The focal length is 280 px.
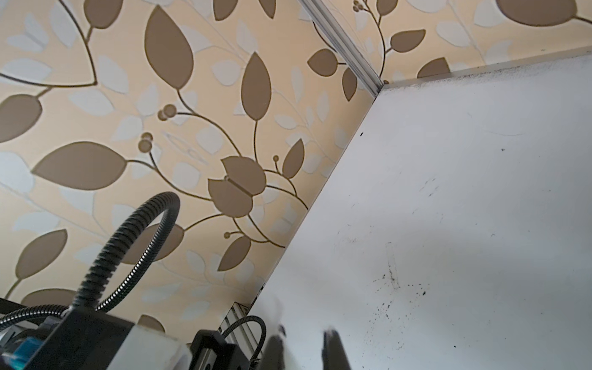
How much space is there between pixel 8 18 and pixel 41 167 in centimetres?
24.9

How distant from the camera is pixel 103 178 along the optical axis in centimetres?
61.2

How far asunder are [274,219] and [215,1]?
1.728 feet

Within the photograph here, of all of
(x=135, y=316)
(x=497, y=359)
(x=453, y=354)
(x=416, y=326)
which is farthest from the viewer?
(x=135, y=316)

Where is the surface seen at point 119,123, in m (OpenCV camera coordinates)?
(-0.374, -0.123, 0.610)

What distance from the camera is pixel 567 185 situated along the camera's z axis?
14.29 inches

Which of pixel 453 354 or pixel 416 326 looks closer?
pixel 453 354

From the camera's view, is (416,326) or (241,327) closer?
(416,326)

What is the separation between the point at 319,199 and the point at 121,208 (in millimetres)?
471

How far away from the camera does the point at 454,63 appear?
646 mm

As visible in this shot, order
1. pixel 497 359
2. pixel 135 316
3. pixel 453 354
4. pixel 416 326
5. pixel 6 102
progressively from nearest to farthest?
1. pixel 497 359
2. pixel 453 354
3. pixel 416 326
4. pixel 6 102
5. pixel 135 316

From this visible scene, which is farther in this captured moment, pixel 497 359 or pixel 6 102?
pixel 6 102

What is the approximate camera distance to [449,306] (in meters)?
0.390

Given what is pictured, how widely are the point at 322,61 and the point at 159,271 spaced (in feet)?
2.216

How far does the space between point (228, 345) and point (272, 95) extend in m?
0.649

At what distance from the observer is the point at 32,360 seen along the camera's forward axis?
0.095 meters

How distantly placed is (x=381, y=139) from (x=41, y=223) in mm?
757

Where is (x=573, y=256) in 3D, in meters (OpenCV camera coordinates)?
(0.323, 0.078, 0.322)

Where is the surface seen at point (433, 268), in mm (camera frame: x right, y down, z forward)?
(215, 122, 435)

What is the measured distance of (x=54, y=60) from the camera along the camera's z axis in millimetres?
547

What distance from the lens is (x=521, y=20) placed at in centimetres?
48.8

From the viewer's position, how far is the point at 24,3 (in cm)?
51.9

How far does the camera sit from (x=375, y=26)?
704mm
